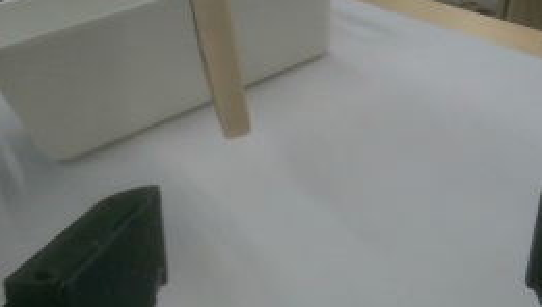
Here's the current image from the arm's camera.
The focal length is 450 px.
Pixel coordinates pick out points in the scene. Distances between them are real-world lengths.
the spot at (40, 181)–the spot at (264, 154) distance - 159 mm.
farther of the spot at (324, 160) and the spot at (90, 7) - The spot at (90, 7).
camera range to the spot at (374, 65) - 403 mm.
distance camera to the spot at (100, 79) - 324 mm.
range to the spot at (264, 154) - 320 mm.
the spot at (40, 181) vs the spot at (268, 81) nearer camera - The spot at (40, 181).
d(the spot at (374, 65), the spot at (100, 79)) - 226 mm.
